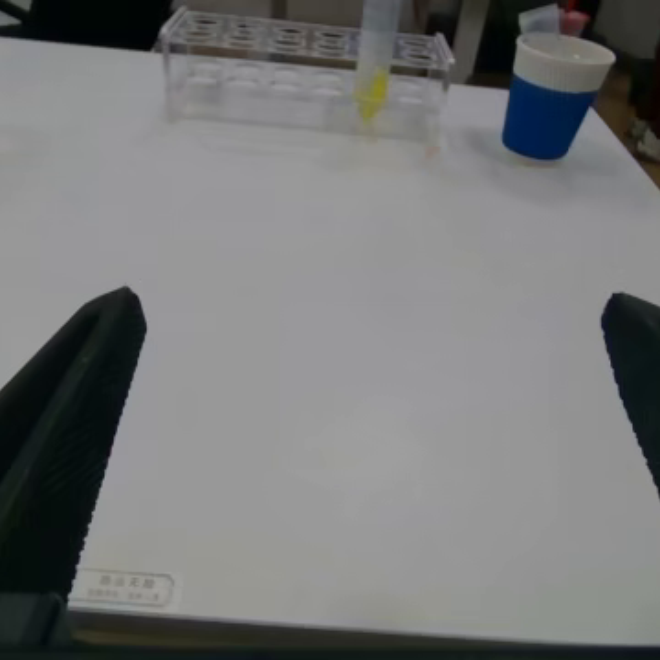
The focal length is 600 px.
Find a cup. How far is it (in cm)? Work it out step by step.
Pixel: (563, 63)
Edges: (548, 160), (568, 37)
Size in the image = sqrt((568 - 548)^2 + (160 - 37)^2) = 125 px
Real size: about 10.1 cm
Depth = focal length * real size / size in the image = 600 * 10.1 / 125 = 48.5 cm
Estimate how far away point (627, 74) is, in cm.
307.4
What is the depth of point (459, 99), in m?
0.61
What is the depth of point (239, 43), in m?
0.50
